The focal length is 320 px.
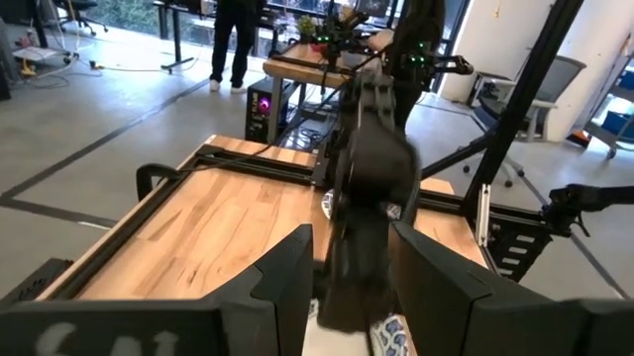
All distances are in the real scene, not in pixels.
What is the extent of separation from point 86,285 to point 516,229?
3.136 feet

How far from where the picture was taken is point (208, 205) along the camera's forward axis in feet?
2.363

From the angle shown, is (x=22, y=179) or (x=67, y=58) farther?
(x=67, y=58)

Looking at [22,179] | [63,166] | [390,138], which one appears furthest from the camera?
[63,166]

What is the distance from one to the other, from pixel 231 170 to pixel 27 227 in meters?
1.546

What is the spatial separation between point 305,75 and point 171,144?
1.342 meters

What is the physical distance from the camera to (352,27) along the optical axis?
8.218ft

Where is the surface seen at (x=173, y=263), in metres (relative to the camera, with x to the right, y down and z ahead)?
(-0.259, 0.146, 0.566)

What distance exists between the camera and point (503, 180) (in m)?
3.028

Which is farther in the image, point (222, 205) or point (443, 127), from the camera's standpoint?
point (443, 127)

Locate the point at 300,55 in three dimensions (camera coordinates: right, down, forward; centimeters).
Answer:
(-13.9, -90.0, 229.4)

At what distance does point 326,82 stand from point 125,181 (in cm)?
147.9

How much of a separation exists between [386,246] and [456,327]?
23.4cm

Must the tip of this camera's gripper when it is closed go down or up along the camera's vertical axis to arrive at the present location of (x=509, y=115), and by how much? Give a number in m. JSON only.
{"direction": "up", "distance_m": 0.166}

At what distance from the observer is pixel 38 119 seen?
2650 millimetres

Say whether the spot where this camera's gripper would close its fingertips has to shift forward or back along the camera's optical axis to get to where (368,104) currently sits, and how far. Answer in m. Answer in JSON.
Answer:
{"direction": "forward", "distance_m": 0.278}

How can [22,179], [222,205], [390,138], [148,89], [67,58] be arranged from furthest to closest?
[67,58] → [148,89] → [22,179] → [222,205] → [390,138]

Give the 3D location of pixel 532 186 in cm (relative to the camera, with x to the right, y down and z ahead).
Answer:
(201.9, 4.9, 302.5)

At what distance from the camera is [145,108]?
314.8 centimetres

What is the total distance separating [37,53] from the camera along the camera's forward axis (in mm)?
3551

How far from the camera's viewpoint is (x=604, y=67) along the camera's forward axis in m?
3.627

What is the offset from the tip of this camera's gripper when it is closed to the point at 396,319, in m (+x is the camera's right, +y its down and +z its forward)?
(0.105, 0.190, 0.371)

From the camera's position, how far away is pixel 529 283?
6.247 ft

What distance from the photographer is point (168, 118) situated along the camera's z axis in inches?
120.61

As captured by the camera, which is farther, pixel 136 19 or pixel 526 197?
pixel 136 19

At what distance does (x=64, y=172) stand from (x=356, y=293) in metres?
2.522

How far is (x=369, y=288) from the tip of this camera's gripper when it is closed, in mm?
182
